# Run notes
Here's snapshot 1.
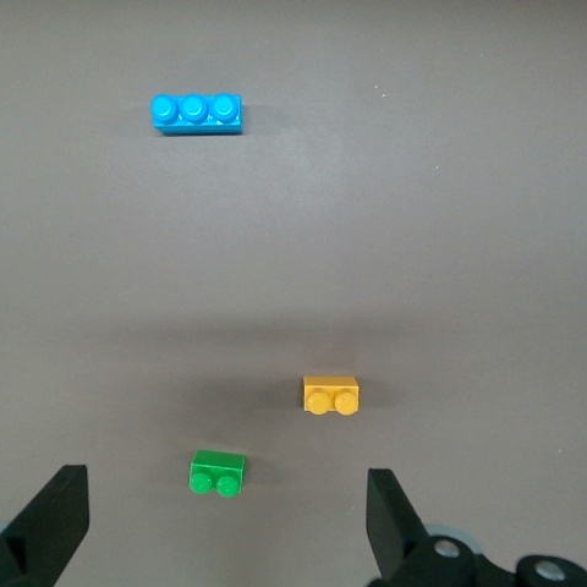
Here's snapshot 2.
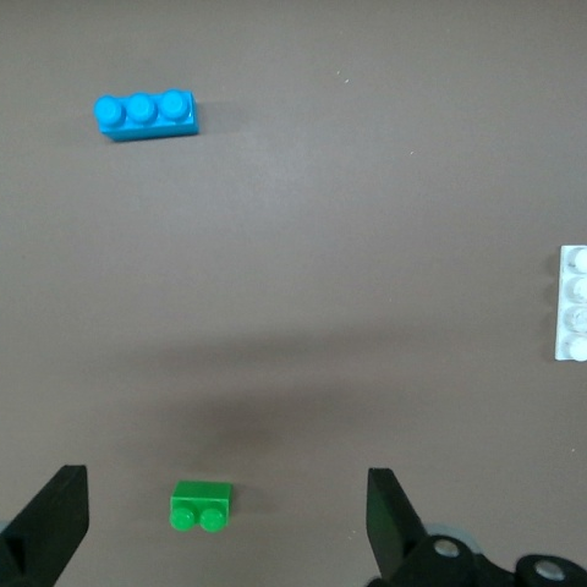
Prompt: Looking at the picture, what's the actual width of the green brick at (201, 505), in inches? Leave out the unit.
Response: 2.5

